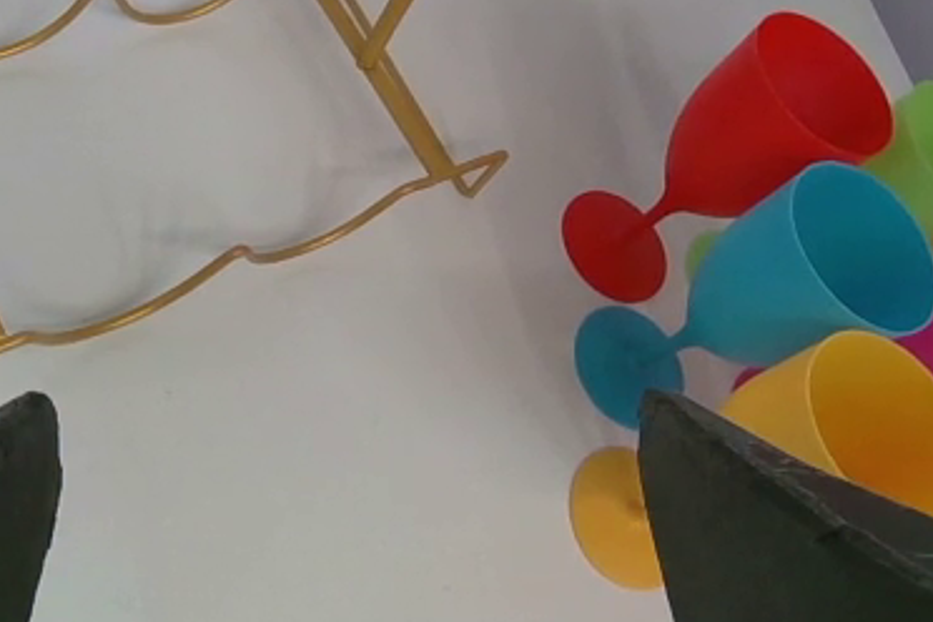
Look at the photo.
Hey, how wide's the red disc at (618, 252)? 4.8 cm.
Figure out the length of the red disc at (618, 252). 7.4 cm.
